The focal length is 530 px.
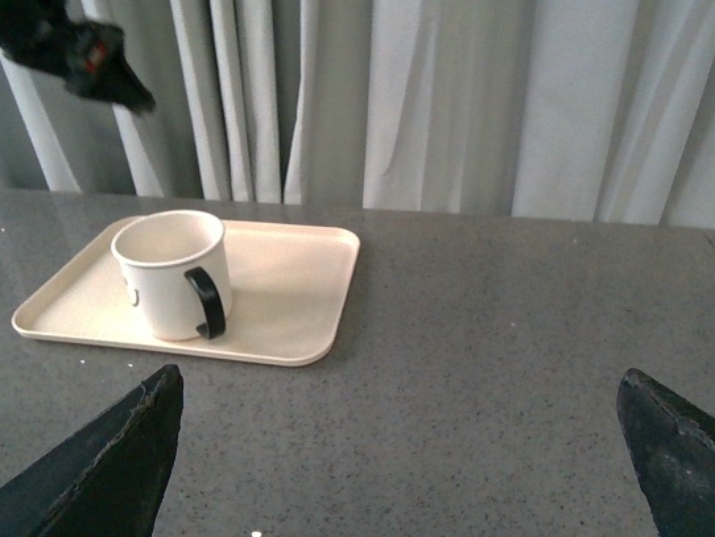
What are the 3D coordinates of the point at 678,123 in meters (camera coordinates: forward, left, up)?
(0.556, -0.344, 0.156)

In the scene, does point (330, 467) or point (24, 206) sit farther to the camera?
point (24, 206)

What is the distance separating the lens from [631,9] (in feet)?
1.62

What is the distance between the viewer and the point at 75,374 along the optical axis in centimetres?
44.2

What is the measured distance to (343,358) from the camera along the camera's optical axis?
457 millimetres

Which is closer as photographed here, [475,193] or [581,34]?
[581,34]

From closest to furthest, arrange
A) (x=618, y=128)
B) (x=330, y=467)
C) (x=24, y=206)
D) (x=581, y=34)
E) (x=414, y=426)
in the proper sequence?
1. (x=330, y=467)
2. (x=414, y=426)
3. (x=581, y=34)
4. (x=618, y=128)
5. (x=24, y=206)

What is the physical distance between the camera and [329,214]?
2.282 ft

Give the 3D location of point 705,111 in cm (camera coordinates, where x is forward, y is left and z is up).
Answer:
(56.5, -37.8, 17.1)

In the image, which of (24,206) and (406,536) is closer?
(406,536)

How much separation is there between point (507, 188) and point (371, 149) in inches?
7.22

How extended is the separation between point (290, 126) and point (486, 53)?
0.25 metres

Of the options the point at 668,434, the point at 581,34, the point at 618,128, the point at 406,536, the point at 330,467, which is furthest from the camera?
the point at 618,128

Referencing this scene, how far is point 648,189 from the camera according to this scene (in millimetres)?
612

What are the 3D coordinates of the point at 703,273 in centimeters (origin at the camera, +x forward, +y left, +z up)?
(56.8, -37.8, -0.6)

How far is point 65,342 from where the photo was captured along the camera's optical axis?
477 millimetres

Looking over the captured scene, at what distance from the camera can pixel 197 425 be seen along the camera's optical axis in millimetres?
396

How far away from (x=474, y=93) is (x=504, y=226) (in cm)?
17.1

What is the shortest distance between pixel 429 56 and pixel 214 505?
1.517 ft

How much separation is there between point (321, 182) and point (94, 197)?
33.1 centimetres

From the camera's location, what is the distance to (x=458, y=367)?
0.45 m

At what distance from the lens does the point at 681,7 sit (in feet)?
1.61

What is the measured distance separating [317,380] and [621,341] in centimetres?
27.7
